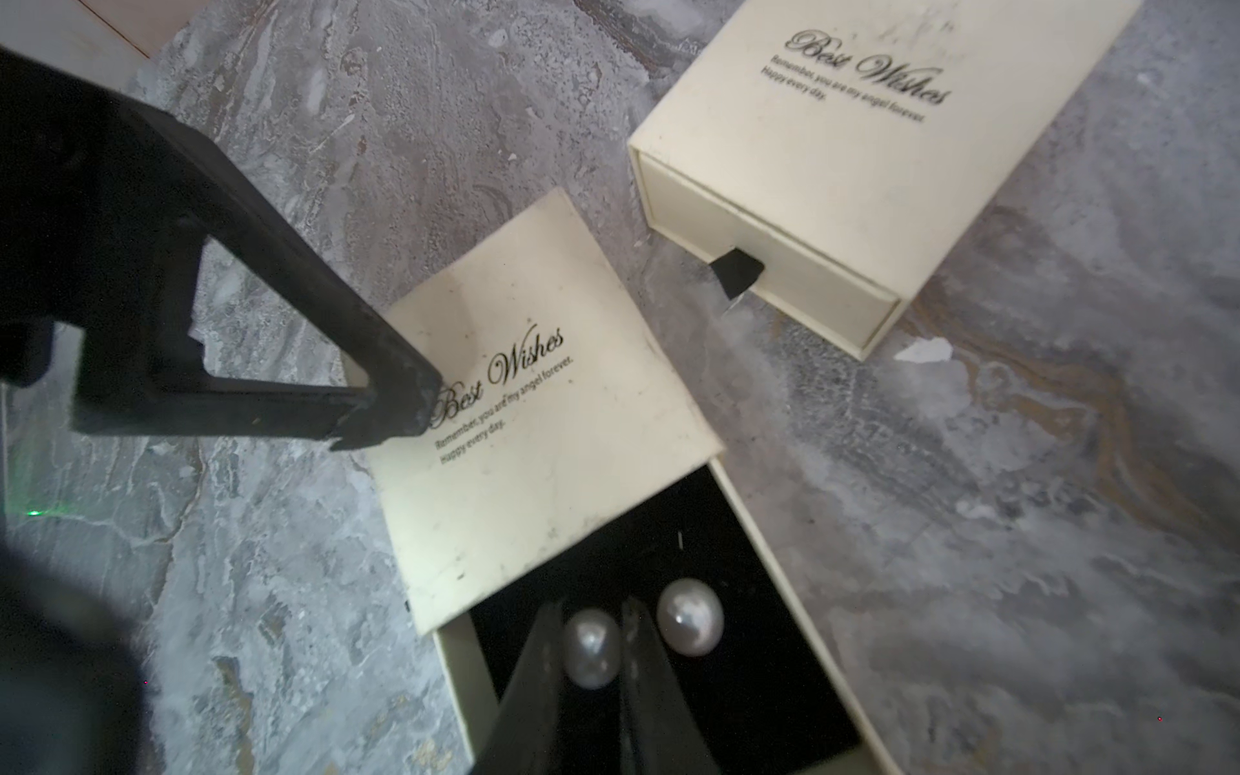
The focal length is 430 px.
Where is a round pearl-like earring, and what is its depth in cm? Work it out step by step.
Location: (591, 633)
Edge pixels: (563, 650), (620, 647)
Size in pixels = √((620 − 563)² + (650 − 647)²) = 57 px
Actual size ≈ 1.1 cm
Depth = focal length × actual size / size in pixels = 430 × 1.1 / 57 = 8.3 cm
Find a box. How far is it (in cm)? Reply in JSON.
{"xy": [846, 124], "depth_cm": 10.1}
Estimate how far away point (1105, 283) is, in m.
0.11
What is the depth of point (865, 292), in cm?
9.3
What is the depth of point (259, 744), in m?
0.14
